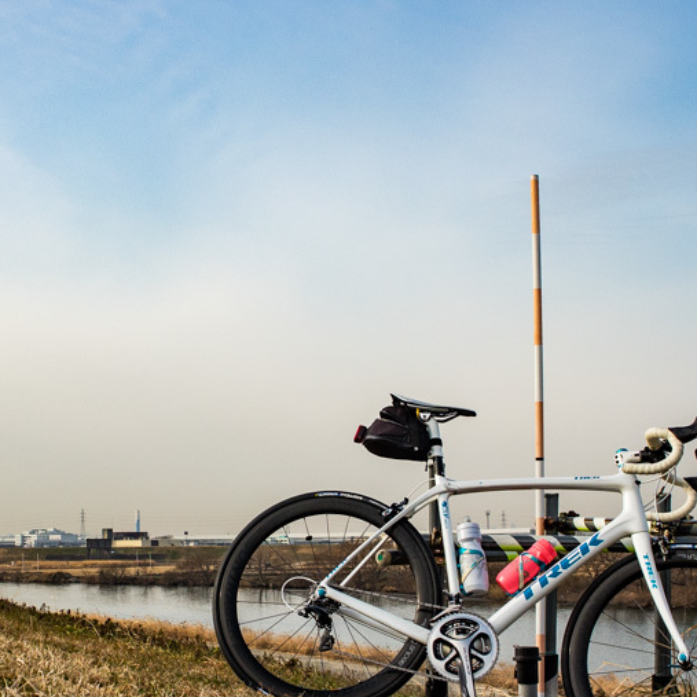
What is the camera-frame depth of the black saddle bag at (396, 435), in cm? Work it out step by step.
Edges: (353, 438), (429, 438)
Physical span parallel to the image plane ≈ 34.1 cm
Span in pixels = 429 - 353 = 76 px
Focal length ≈ 1000 px
Depth = focal length * physical span / span in pixels = 1000 * 34.1 / 76 = 448.7 cm
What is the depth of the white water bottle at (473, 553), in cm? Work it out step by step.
Edges: (468, 518), (476, 596)
Physical span parallel to the image plane ≈ 34.3 cm
Span in pixels = sqrt((476 - 468)^2 + (596 - 518)^2) = 78 px
Depth = focal length * physical span / span in pixels = 1000 * 34.3 / 78 = 439.7 cm
